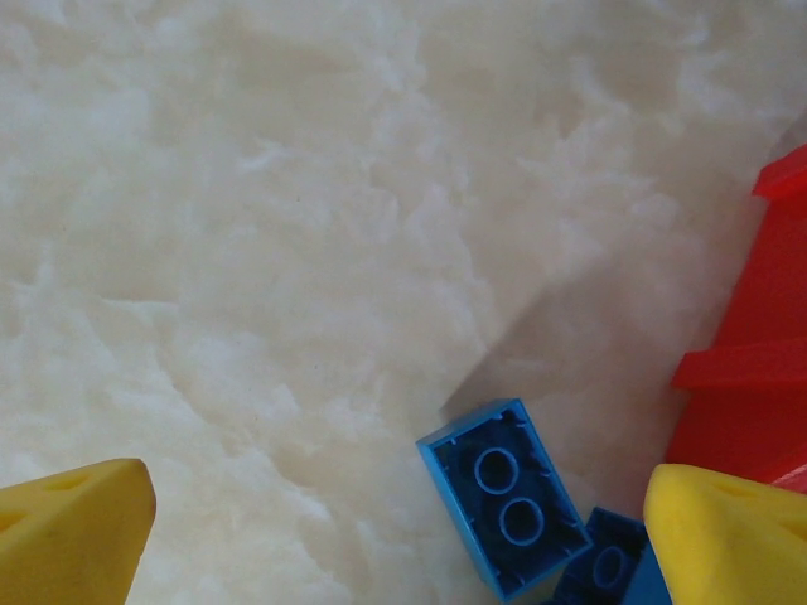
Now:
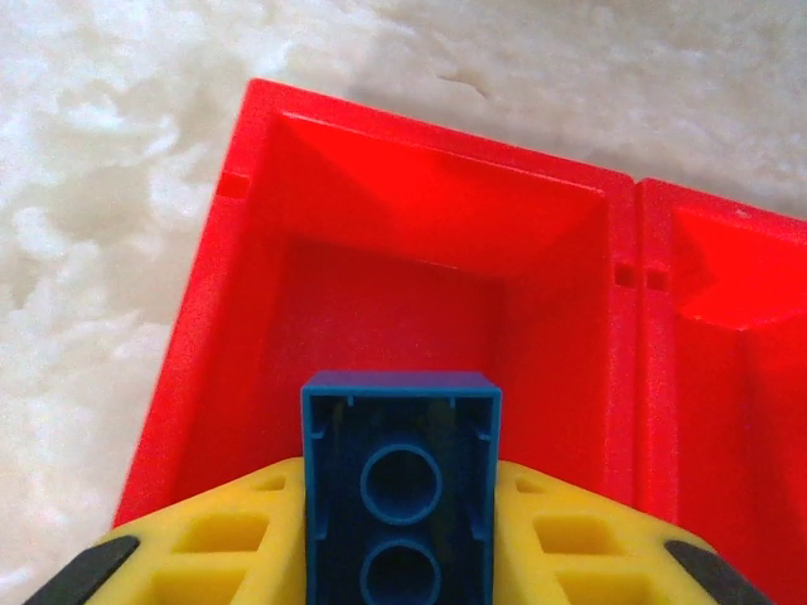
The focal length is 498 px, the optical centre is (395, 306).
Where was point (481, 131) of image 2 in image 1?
out of view
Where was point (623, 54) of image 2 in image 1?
out of view
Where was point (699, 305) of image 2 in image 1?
out of view
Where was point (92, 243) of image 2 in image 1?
[627, 105]
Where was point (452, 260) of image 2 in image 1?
out of view
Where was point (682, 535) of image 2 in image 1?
on the gripper
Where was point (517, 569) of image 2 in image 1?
on the gripper
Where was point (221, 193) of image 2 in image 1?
out of view
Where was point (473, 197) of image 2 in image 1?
out of view
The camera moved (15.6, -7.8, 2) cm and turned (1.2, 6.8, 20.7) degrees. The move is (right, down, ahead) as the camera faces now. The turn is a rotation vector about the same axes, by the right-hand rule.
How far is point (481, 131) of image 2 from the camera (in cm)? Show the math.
Match in image 1: out of view, so can't triangulate
Depth by eye ≈ 24.3 cm
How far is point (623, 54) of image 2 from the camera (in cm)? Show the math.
Match in image 1: out of view, so can't triangulate
Depth by eye ≈ 27.7 cm
